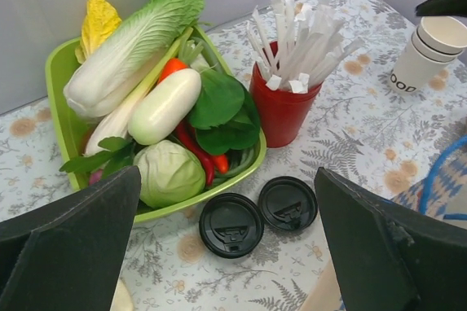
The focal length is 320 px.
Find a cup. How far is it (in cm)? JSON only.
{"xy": [413, 70], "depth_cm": 59.6}
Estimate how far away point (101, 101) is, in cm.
43.4
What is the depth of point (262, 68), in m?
0.398
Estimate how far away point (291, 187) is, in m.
0.523
